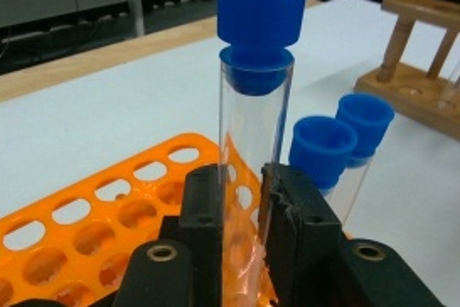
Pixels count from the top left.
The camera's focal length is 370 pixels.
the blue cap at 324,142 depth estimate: 3.4 inches
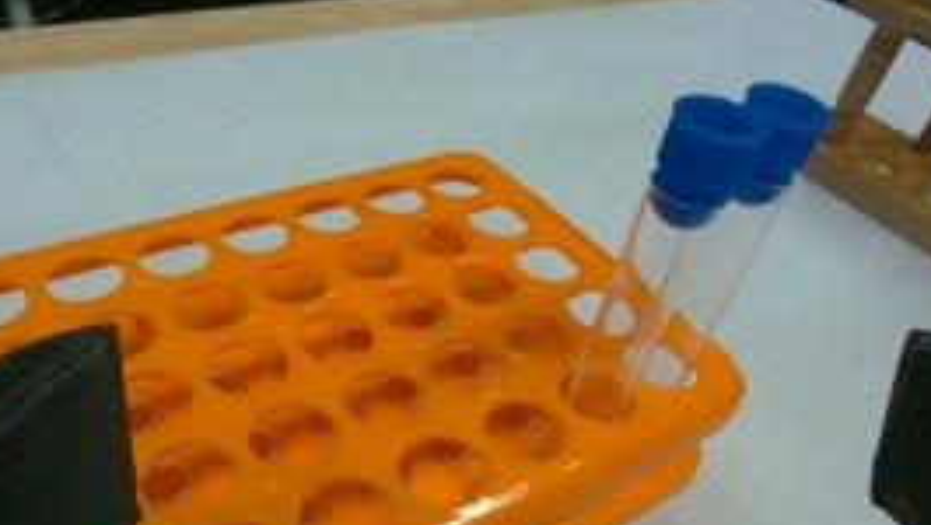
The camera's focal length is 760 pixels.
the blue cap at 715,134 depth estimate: 5.0 inches
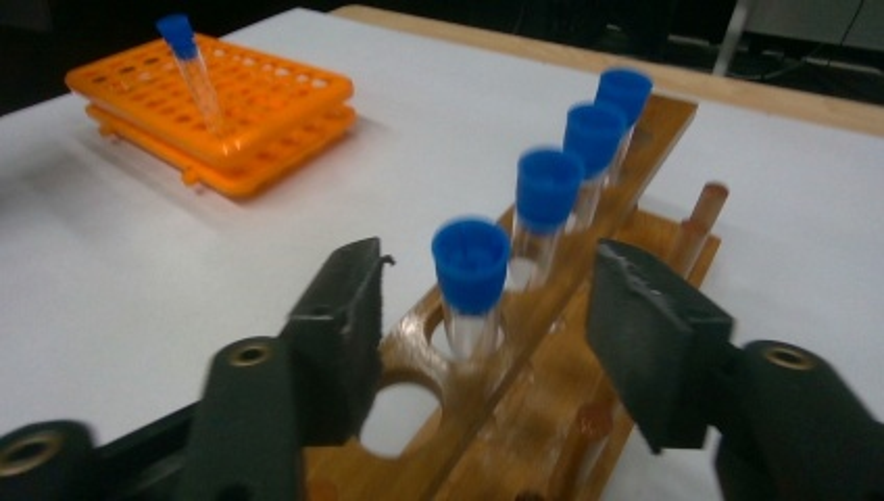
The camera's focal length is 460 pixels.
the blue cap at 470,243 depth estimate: 3.4 inches
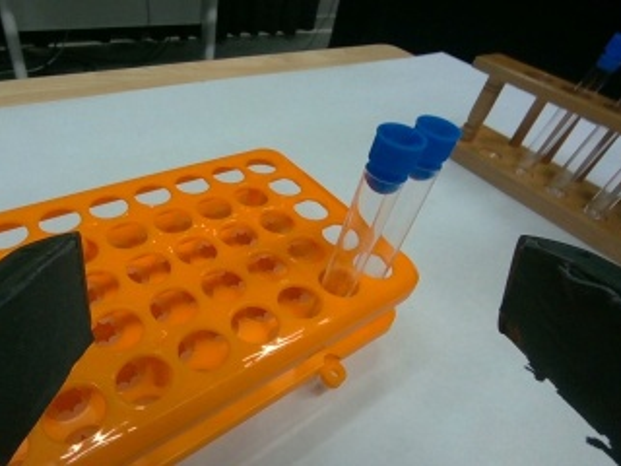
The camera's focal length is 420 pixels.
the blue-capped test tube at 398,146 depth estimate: 5.1 inches
